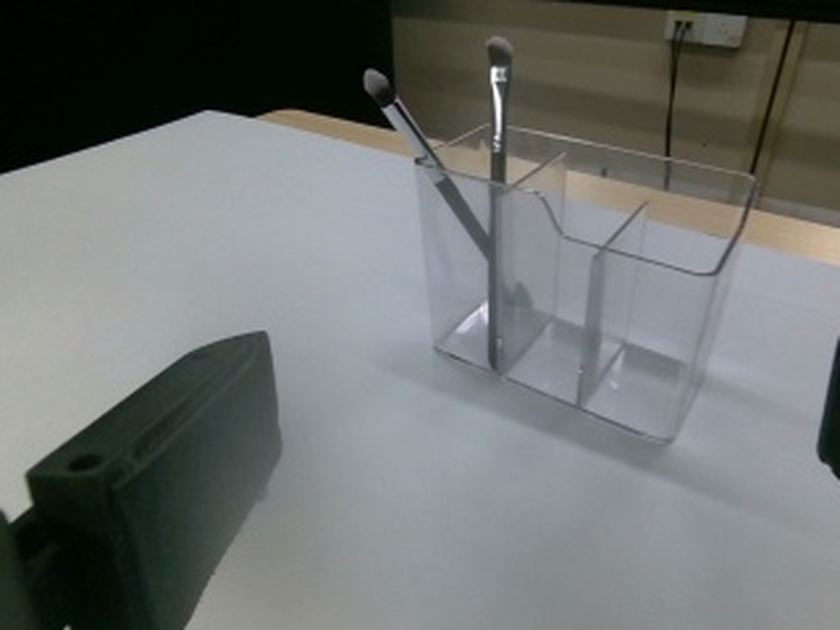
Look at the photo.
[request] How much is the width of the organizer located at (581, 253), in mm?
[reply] roughly 125 mm
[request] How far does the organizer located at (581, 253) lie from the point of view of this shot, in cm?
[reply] roughly 21.1 cm
